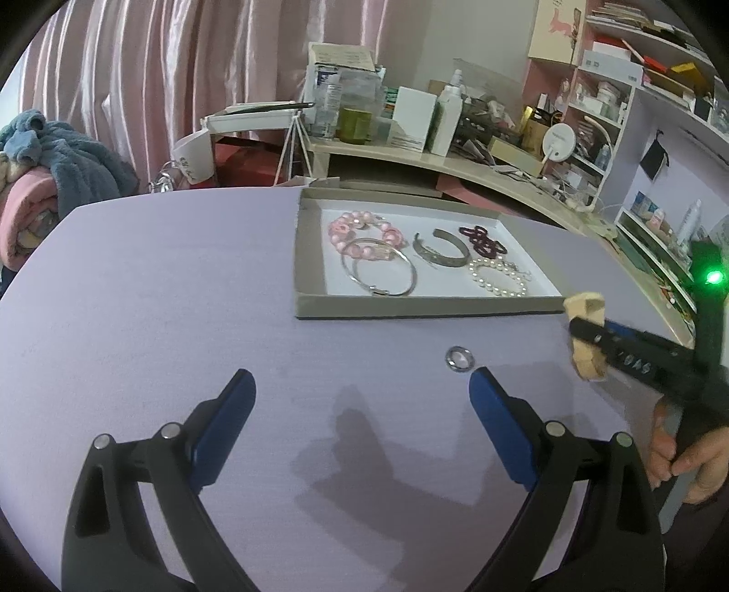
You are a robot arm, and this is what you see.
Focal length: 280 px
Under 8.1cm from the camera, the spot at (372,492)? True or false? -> False
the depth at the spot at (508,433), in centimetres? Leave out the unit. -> 7.5
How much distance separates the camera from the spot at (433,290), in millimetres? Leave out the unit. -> 259
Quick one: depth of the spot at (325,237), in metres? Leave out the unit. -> 0.294
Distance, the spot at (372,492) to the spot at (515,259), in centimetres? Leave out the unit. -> 33.4
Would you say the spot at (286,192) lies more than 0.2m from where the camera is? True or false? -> True
